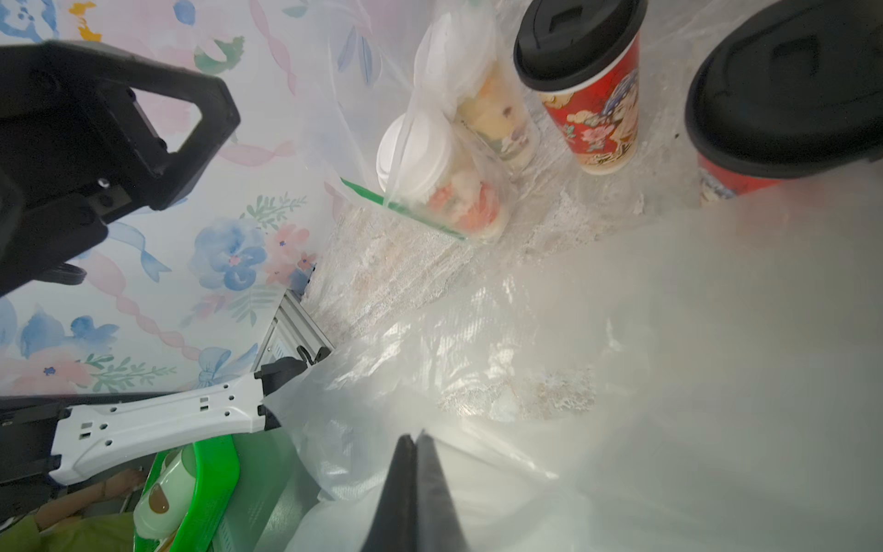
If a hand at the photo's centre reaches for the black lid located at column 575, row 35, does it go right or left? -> Right.
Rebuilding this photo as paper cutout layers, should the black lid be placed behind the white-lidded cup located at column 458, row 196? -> No.
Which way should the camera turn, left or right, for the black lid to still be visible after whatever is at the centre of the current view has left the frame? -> Right.
